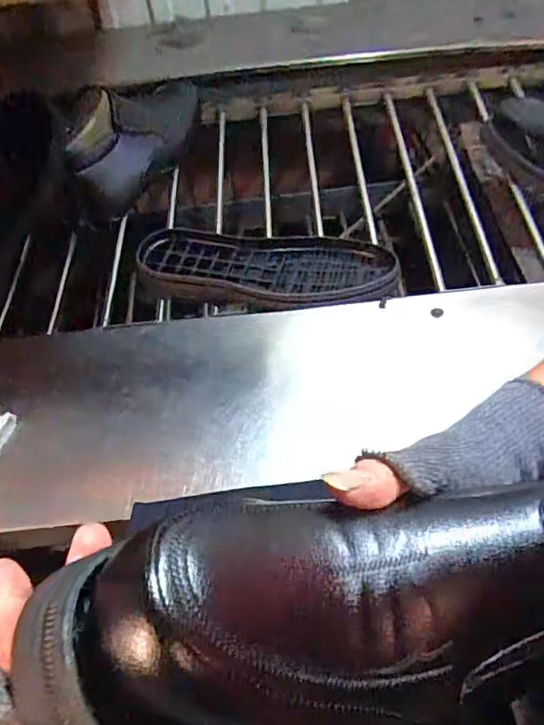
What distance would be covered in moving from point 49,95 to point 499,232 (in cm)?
65.9

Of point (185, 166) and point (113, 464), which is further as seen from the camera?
point (185, 166)

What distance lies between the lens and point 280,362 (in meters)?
0.56

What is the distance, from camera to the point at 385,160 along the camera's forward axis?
979 millimetres

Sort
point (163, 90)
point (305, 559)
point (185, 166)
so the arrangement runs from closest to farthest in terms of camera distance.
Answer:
1. point (305, 559)
2. point (163, 90)
3. point (185, 166)

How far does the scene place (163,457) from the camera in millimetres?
499

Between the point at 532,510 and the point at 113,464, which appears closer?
the point at 532,510

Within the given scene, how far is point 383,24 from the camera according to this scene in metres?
0.96

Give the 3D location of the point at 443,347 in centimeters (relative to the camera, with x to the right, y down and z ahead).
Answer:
(17.3, -1.3, 56.2)

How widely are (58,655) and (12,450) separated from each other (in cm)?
39.0

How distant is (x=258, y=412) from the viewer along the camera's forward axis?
20.76 inches

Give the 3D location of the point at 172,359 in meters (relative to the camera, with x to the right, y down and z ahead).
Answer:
(-0.101, 0.000, 0.567)

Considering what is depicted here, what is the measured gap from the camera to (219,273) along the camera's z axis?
653 millimetres

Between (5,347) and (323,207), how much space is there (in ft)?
2.14

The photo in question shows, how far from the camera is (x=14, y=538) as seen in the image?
1.585 ft

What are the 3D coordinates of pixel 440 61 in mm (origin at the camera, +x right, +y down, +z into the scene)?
(244, -431, 837)

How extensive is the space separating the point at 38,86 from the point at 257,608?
651 millimetres

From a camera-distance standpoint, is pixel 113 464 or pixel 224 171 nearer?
pixel 113 464

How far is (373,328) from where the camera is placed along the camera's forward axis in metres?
0.58

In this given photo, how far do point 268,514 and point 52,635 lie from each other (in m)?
0.09

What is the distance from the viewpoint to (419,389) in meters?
0.55

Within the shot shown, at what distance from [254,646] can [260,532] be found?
4.0 cm

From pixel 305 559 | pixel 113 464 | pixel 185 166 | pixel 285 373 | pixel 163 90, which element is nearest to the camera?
pixel 305 559
